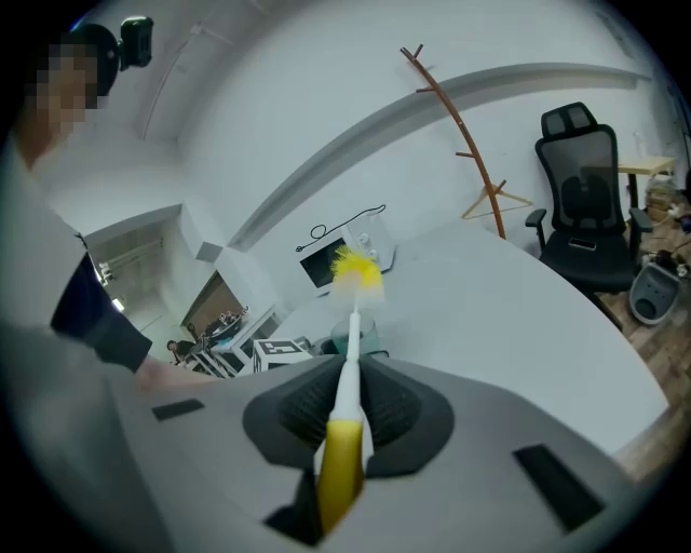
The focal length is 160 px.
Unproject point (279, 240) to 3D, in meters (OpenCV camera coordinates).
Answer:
(-0.603, -0.293, 1.314)

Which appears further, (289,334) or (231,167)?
(231,167)

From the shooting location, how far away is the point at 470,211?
2.439ft

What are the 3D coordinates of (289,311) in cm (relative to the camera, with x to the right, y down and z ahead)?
(-63.5, 39.2, 165.0)

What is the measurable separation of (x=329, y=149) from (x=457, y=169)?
2.552 feet

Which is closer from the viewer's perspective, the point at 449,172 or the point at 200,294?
the point at 449,172

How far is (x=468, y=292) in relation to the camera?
32.1 centimetres

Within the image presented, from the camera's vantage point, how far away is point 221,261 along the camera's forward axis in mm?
1444

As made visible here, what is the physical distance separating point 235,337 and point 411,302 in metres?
1.281

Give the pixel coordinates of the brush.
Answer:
[346,394]

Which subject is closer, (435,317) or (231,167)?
(435,317)

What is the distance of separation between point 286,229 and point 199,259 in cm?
114.6

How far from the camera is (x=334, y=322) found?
0.537 metres

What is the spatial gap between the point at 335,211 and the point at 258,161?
67.8 centimetres

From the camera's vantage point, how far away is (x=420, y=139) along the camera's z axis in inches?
29.75

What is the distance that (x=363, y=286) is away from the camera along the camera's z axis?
6.47 inches

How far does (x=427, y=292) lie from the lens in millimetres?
410

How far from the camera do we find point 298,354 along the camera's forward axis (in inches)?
7.43
